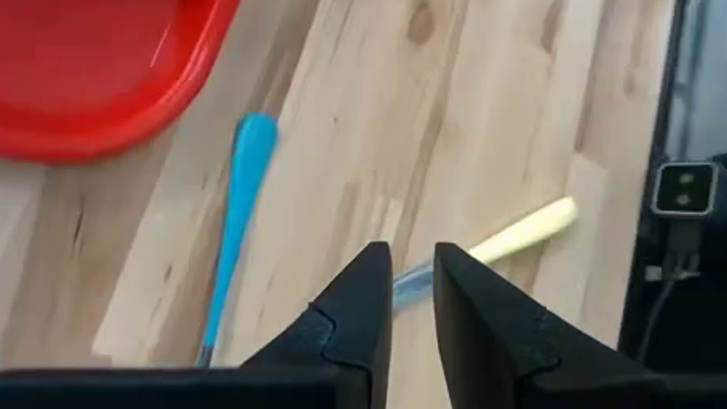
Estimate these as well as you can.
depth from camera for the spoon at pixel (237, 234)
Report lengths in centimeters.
25.1 centimeters

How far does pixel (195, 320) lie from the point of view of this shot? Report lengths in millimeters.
243 millimeters

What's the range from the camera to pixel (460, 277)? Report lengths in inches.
3.5 inches

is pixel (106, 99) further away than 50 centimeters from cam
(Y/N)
N

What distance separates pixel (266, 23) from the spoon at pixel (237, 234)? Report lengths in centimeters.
10.8 centimeters

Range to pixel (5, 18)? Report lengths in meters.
0.203 meters

